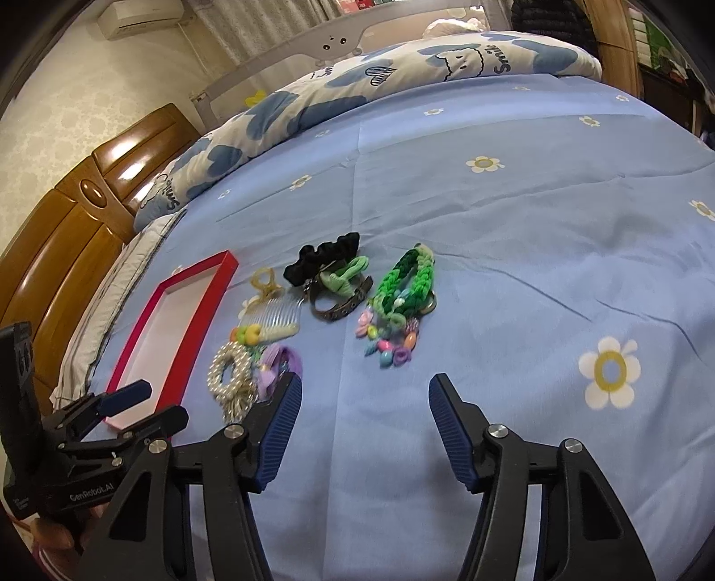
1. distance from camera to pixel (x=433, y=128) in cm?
43.4cm
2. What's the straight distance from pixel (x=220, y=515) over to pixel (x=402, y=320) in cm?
15.9cm
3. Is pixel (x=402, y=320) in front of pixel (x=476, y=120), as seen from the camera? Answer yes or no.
yes
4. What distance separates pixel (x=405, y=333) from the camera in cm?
19.4cm
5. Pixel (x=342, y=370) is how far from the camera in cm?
20.0cm
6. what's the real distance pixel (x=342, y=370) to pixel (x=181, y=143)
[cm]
182.1cm
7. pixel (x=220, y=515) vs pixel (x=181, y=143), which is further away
pixel (x=181, y=143)
